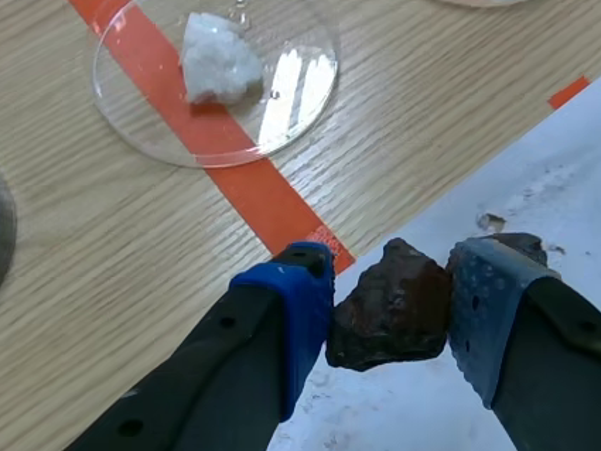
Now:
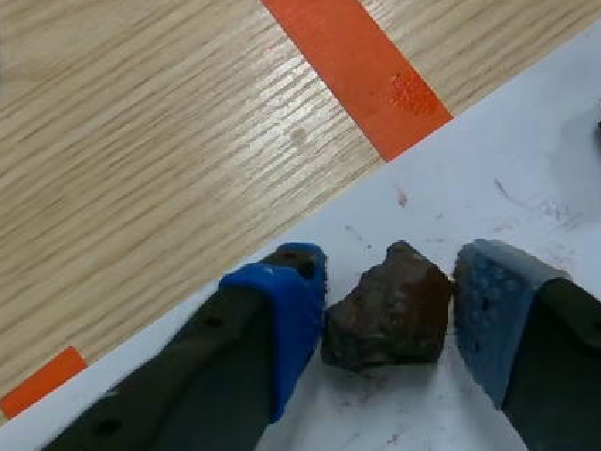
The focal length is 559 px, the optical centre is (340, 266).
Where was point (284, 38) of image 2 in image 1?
[230, 208]
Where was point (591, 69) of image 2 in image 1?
[456, 220]
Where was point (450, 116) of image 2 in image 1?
[354, 259]
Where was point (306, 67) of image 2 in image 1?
[246, 228]
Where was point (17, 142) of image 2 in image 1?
[30, 293]
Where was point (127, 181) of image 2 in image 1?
[113, 320]
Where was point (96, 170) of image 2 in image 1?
[90, 312]
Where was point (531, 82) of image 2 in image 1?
[411, 232]
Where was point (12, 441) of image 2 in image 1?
out of view
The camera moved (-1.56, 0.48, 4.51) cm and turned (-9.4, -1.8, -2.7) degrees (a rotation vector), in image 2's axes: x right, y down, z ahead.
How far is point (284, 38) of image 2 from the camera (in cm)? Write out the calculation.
Same point in image 1: (230, 208)
Lens distortion: small
Without the rotation = (230, 208) rotated by (9.4, 1.8, 2.7) degrees = (250, 109)
Parallax in y = 109 - 38 = 71 px
Pixels from centre = 109 - 266 = -157 px
Depth = (focal length * move down - pixels from centre * move ahead) / parallax = (559 * 0.48 - (-157) * 4.51) / 71 = (268.32 - (-708.07)) / 71 = 976.39 / 71 = 13.8 cm
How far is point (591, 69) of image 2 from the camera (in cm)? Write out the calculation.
Same point in image 1: (456, 220)
Lens distortion: small
Without the rotation = (456, 220) rotated by (9.4, 1.8, 2.7) degrees = (482, 131)
Parallax in x = 482 - 591 = -109 px
Pixels from centre = 482 - 340 = 142 px
Depth = (focal length * move right - pixels from centre * move ahead) / parallax = (559 * (-1.56) - 142 * 4.51) / (-109) = (-872.04 - 640.42) / (-109) = -1512.46 / (-109) = 13.9 cm
